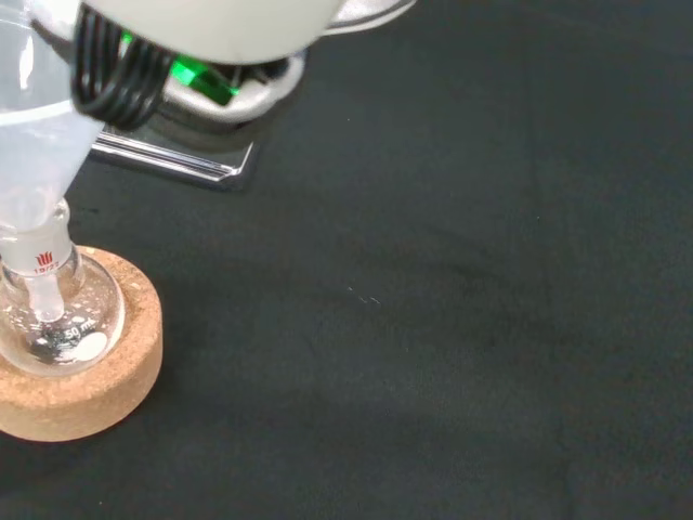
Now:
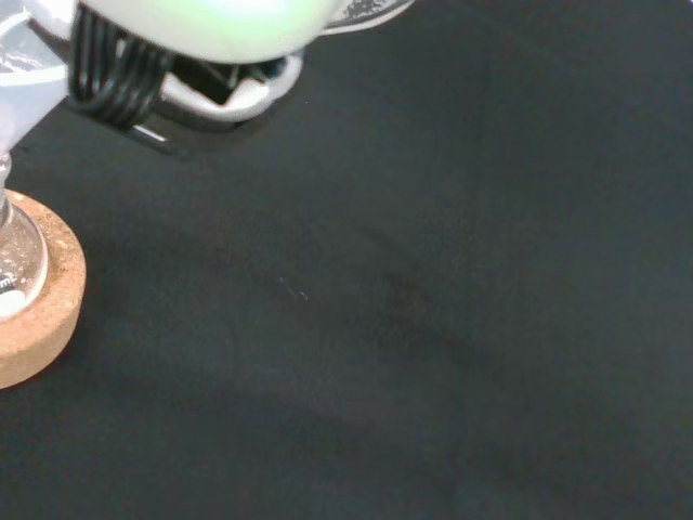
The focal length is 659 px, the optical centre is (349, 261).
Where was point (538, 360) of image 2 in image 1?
[634, 326]
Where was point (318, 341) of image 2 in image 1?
[397, 342]
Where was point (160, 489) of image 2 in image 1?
[264, 505]
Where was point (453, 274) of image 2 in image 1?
[525, 255]
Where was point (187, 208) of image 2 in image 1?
[249, 237]
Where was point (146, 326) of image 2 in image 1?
[227, 352]
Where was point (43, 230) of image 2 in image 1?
[117, 276]
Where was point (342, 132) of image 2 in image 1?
[387, 140]
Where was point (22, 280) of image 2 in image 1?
[103, 324]
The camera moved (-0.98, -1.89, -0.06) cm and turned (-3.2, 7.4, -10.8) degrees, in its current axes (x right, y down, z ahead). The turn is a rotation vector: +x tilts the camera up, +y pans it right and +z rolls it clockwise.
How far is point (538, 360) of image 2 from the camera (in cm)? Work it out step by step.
In image 1: (634, 326)
Lens distortion: small
With the camera's turn undone = (634, 326) rotated by (3.2, -7.4, 10.8) degrees = (524, 329)
Parallax in y = 329 - 360 = -31 px
Pixels from centre = 329 - 261 = 68 px
Depth = (focal length · move down - pixels from centre · move ahead) / parallax = (659 · (-1.89) - 68 · (-0.06)) / (-31) = (-1245.51 - (-4.08)) / (-31) = -1241.43 / (-31) = 40.0 cm
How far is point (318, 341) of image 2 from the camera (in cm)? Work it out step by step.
In image 1: (397, 342)
Lens distortion: small
With the camera's turn undone = (397, 342) rotated by (3.2, -7.4, 10.8) degrees = (300, 305)
Parallax in y = 305 - 341 = -36 px
Pixels from centre = 305 - 261 = 44 px
Depth = (focal length · move down - pixels from centre · move ahead) / parallax = (659 · (-1.89) - 44 · (-0.06)) / (-36) = (-1245.51 - (-2.64)) / (-36) = -1242.87 / (-36) = 34.5 cm
